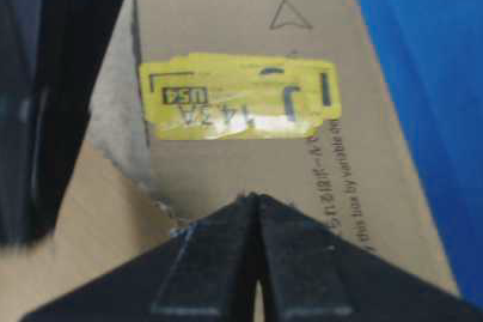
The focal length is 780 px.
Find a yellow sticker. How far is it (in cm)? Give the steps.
Location: (239, 97)
Endpoints: (142, 96), (340, 96)
Span in the image = 340 - 142 = 198 px
Physical span ≈ 6.1 cm
Distance = focal length · physical span / span in the image = 780 · 6.1 / 198 = 24.0 cm
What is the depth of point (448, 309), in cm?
8.2
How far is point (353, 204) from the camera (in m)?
0.219
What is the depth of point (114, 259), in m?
0.196
